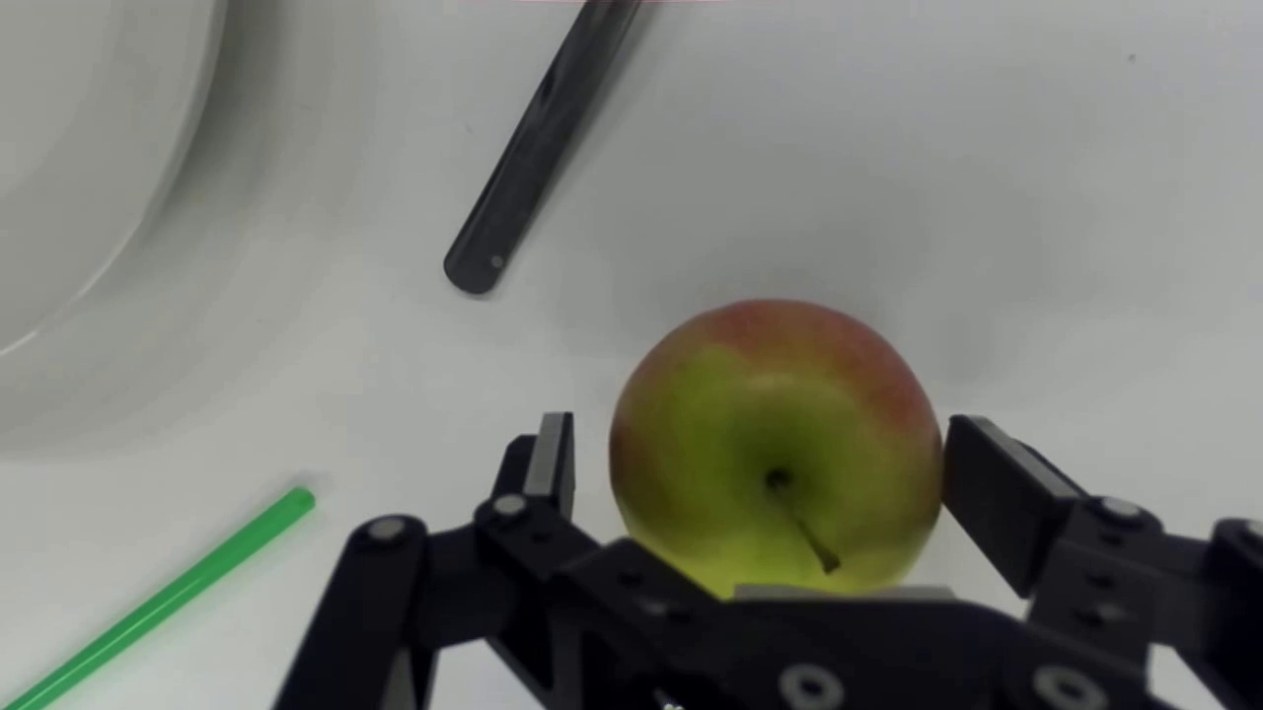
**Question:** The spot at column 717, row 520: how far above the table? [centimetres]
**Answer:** around 5.6 cm

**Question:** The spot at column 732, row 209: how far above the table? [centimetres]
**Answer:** around 0.0 cm

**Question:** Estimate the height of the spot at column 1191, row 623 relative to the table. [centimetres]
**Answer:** around 7.4 cm

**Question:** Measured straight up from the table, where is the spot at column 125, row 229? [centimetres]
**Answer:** around 2.7 cm

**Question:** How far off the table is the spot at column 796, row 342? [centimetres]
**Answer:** around 4.8 cm

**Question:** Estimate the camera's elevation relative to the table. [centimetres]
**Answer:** around 18.3 cm

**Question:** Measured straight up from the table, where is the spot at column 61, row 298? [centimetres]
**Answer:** around 2.7 cm

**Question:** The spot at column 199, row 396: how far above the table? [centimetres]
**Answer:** around 0.0 cm

